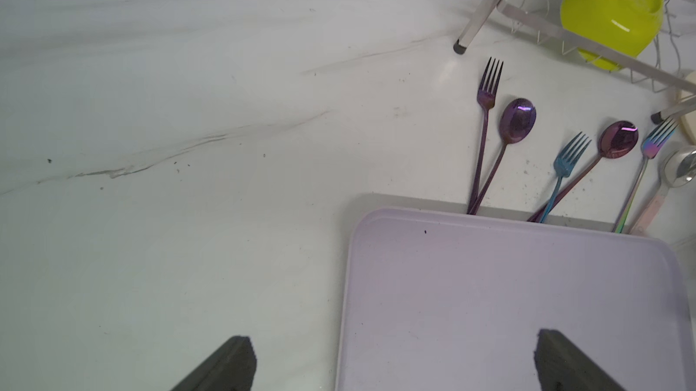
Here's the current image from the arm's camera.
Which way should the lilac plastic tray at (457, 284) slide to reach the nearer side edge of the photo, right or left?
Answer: Right.
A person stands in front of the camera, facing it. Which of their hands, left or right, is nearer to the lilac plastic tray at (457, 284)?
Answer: Left.
